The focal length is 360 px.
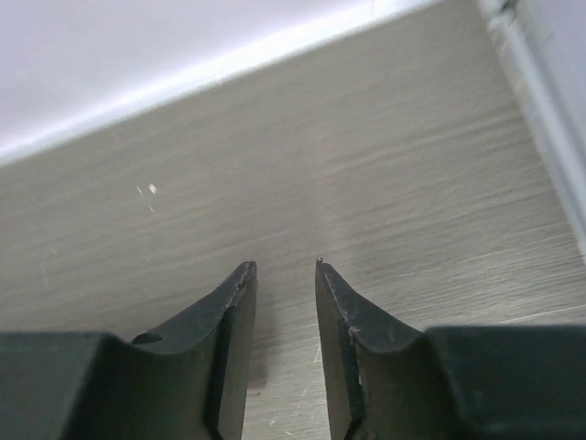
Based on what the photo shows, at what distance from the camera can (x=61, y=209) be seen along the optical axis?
45.1 centimetres

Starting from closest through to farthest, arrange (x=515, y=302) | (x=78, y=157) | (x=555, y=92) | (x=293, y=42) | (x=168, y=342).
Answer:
1. (x=168, y=342)
2. (x=515, y=302)
3. (x=555, y=92)
4. (x=293, y=42)
5. (x=78, y=157)

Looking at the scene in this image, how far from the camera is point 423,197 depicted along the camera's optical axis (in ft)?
1.104

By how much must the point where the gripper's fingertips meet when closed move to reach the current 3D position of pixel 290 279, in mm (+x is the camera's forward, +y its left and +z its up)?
(205, -5, -36)

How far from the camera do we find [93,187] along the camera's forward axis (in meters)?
0.444

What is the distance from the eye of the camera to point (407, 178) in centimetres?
34.4

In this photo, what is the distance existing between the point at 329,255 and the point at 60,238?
13.20 inches

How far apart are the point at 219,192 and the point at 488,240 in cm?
26.9

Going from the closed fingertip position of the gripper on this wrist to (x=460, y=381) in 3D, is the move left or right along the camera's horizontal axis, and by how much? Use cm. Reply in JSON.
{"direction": "right", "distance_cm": 1.7}

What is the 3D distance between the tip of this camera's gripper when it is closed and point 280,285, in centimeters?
21.1

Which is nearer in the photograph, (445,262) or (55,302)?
(445,262)

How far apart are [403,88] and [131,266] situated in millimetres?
351

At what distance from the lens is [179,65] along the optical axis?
42.3 cm

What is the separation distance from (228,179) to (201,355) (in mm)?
348

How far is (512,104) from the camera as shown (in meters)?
0.333

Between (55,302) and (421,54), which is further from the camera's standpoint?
(55,302)

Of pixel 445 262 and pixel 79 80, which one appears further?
pixel 79 80

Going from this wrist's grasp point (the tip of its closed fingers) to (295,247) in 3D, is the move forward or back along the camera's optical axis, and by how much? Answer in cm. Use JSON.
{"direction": "forward", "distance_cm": 21.0}

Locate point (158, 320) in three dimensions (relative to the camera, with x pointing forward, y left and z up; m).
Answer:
(0.384, 0.138, -0.103)

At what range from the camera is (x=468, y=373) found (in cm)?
3.1

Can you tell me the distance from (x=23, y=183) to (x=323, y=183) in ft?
1.339

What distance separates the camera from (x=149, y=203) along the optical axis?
417 millimetres

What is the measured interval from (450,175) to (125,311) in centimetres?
36.6

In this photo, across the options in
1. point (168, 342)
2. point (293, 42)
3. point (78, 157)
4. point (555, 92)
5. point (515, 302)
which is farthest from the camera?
point (78, 157)

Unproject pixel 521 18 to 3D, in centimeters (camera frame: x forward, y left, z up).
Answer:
(34.8, -22.8, 20.1)

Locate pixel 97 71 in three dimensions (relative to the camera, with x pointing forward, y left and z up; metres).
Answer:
(0.408, 0.218, 0.174)

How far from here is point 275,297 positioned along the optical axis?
355mm
